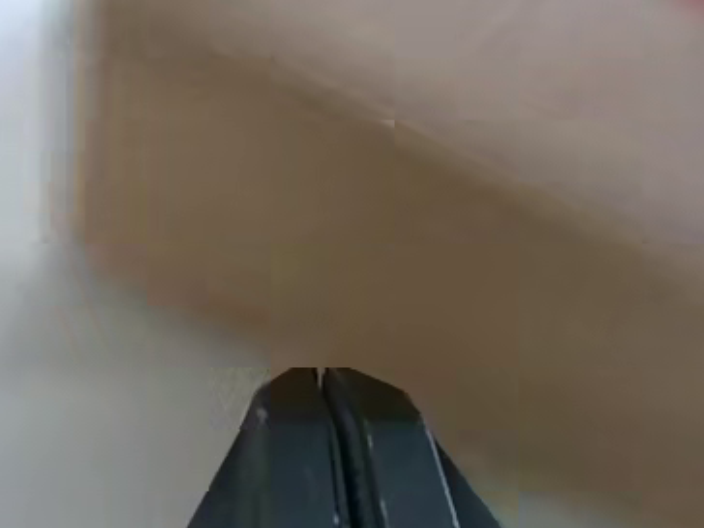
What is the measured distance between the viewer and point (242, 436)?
0.247 feet

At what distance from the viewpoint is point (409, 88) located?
0.078 meters

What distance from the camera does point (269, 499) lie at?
2.47 inches

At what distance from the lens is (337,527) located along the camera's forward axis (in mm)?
62

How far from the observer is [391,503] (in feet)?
0.209

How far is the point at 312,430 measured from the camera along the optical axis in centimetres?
7.2

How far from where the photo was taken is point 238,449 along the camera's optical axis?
73 millimetres

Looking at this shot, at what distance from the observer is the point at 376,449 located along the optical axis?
0.225 ft

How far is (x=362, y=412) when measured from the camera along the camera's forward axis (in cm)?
7.3

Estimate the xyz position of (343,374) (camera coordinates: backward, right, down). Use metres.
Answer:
(-0.079, -0.001, 0.012)
